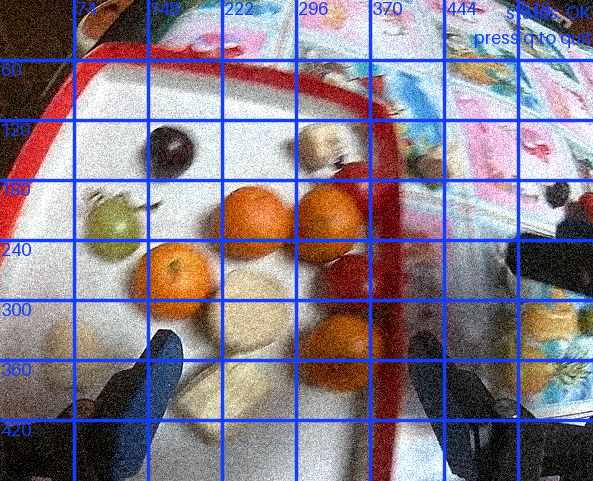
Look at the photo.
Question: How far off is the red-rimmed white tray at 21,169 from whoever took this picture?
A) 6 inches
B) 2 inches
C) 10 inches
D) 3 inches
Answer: A

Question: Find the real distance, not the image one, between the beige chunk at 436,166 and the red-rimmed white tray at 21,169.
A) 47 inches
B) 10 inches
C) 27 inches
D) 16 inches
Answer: B

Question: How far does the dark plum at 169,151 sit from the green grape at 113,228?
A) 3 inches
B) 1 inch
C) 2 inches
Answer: C

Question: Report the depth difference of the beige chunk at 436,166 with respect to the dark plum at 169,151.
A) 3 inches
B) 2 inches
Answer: B

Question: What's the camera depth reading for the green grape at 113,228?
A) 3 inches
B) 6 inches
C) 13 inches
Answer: B

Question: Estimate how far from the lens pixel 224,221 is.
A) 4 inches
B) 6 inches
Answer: B

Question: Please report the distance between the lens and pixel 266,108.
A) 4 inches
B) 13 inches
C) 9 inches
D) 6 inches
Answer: C

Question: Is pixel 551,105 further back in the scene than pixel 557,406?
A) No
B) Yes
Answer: B

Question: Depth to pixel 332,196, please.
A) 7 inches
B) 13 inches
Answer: A

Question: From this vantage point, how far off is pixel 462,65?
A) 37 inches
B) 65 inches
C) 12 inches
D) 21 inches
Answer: C

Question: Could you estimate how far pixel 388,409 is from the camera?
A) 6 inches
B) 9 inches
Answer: A

